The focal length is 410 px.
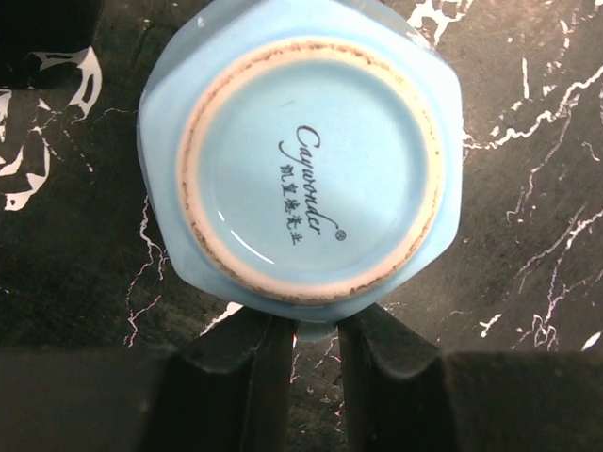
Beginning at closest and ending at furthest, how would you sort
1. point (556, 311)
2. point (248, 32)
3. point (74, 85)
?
point (248, 32) → point (74, 85) → point (556, 311)

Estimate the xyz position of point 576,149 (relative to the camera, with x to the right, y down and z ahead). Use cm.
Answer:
(13.3, -3.7, 18.9)

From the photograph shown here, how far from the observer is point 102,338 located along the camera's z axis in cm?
20.3

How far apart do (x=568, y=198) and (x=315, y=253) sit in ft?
0.592

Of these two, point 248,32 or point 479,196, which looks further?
point 479,196

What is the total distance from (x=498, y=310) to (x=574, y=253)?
0.049 meters

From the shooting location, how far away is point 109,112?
17.0 centimetres

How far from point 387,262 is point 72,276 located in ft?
0.555

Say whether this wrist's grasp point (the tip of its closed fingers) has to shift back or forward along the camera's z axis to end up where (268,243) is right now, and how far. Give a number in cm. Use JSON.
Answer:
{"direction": "back", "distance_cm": 7.4}

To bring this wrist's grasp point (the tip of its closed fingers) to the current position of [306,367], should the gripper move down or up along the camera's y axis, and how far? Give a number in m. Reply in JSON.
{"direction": "down", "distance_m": 0.057}

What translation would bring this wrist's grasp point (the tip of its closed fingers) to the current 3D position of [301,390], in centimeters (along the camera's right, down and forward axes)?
(-0.5, 7.1, 7.3)

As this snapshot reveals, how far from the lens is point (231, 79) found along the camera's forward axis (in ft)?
0.213

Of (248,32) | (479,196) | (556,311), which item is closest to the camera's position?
(248,32)

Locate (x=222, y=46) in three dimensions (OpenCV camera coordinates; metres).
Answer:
(-0.012, -0.028, 0.065)

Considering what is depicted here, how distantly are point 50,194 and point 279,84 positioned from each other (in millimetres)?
154

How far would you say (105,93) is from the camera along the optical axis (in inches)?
6.58

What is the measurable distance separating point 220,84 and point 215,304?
0.151 metres

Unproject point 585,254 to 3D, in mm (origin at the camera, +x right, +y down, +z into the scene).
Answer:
(152, 15, 208)

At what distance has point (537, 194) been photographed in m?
0.195

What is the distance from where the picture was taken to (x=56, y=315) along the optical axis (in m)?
0.198

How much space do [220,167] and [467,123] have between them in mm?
148

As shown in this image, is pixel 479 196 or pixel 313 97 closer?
pixel 313 97

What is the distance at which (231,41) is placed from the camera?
0.212 feet

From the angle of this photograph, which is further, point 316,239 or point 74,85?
point 74,85

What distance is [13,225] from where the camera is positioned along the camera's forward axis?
7.17 inches

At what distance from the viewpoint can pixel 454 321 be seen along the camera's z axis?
21.6 cm

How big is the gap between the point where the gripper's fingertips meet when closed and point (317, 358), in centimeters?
8.5
